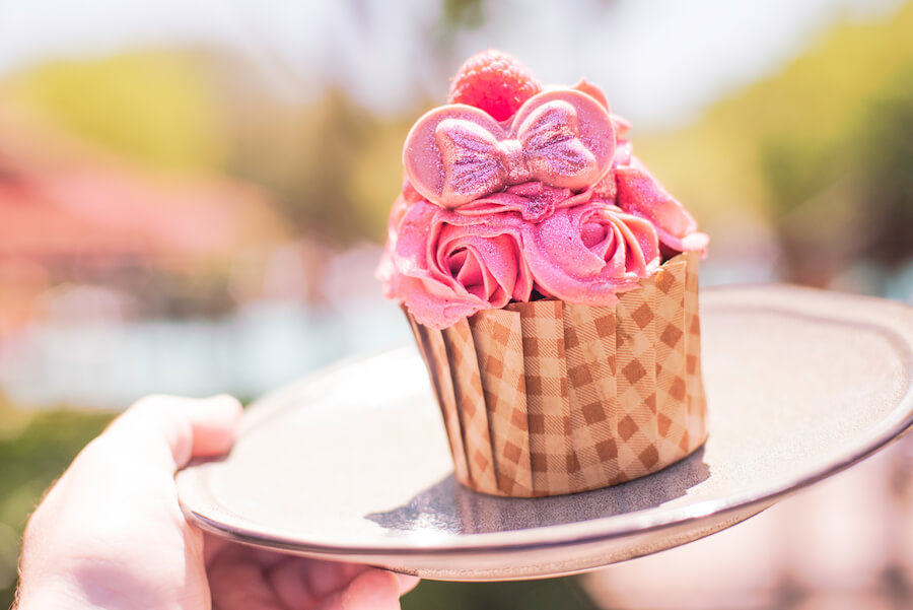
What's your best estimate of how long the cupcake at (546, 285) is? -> 4.0 in
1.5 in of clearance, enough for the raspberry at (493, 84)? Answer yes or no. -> yes
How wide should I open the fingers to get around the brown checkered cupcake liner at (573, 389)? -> 2.4 in
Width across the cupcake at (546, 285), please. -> 2.8 in
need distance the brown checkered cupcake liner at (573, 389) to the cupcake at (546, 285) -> 1.1 in
